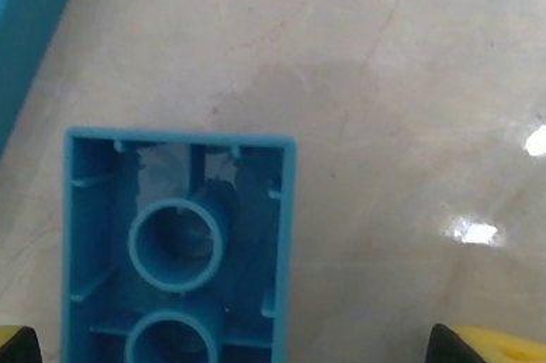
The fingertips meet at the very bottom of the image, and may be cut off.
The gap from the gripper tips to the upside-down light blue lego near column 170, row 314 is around 1.6 centimeters.
